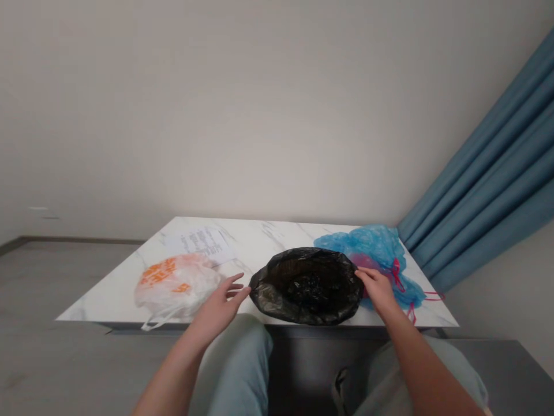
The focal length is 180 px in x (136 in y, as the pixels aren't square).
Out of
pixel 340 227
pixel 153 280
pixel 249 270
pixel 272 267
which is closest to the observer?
pixel 272 267

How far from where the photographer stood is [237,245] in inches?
34.02

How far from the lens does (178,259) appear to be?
2.063 ft

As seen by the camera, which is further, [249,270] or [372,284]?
[249,270]

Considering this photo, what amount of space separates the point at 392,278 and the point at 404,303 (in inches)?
4.42

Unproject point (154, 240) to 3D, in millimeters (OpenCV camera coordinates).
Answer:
(-538, 198, 920)

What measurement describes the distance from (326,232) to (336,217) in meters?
0.99

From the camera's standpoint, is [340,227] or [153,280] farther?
[340,227]

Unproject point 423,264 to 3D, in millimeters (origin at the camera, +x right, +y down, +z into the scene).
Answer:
(681, 351, 726)

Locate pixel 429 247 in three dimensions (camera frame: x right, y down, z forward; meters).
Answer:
(0.670, 0.229, 0.683)

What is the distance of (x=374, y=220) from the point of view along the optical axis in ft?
5.59

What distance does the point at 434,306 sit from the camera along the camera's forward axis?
1.804 feet

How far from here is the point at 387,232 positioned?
2.429 ft

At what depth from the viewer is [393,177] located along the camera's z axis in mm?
1615

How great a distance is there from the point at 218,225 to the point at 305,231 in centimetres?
44.6

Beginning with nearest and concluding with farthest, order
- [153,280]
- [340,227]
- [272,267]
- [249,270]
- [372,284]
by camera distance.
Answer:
[372,284] < [272,267] < [153,280] < [249,270] < [340,227]

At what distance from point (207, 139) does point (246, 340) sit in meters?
1.86

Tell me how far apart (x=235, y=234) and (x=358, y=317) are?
2.207 feet

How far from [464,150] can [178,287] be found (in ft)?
3.60

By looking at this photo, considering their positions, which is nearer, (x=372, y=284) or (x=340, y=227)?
(x=372, y=284)

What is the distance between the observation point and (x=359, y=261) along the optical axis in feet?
2.08

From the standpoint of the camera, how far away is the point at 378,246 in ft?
2.23

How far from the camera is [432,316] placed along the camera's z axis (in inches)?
20.51
